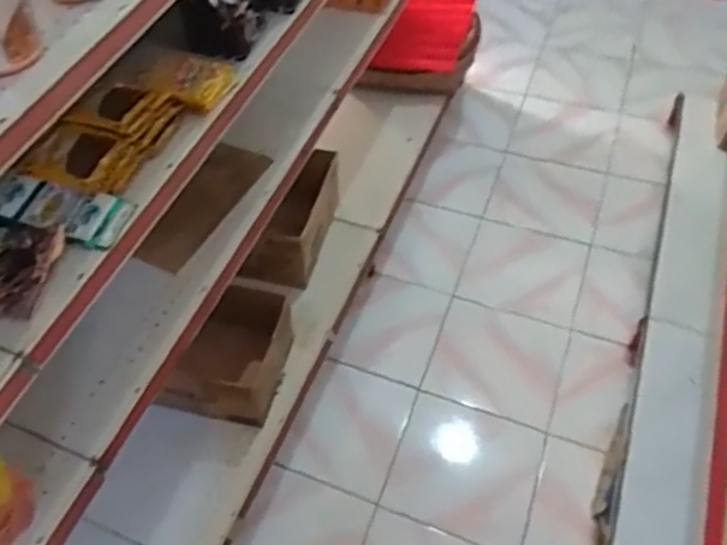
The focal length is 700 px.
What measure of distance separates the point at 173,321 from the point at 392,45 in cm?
126.1

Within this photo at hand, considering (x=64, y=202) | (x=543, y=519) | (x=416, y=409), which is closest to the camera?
(x=64, y=202)

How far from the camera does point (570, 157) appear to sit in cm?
220.9

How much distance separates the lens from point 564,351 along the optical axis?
1771 mm

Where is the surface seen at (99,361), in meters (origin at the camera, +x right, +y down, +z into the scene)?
(-0.403, 0.137, 1.028)

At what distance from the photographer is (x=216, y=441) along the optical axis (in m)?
1.358

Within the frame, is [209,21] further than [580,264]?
No

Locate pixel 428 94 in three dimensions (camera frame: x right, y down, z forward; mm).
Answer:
(186, -524, 2063)

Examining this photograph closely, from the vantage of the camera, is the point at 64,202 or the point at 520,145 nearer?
the point at 64,202

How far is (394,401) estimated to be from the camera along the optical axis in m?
1.699

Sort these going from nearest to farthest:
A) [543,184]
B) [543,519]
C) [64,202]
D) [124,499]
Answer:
[64,202], [124,499], [543,519], [543,184]

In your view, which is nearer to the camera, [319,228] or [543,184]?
[319,228]

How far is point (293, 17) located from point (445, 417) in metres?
0.969

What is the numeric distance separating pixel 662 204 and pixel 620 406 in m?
0.665

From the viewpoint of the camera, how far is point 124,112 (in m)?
0.906

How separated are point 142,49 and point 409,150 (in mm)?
1038

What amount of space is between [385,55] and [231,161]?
0.876m

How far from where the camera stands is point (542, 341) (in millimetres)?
1797

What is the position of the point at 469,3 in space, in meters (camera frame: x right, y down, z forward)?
(0.321, -0.833, 2.178)

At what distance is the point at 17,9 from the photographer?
620 millimetres

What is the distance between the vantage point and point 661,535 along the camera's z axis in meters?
1.345

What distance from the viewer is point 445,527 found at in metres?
1.496

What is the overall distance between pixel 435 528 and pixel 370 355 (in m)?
0.446
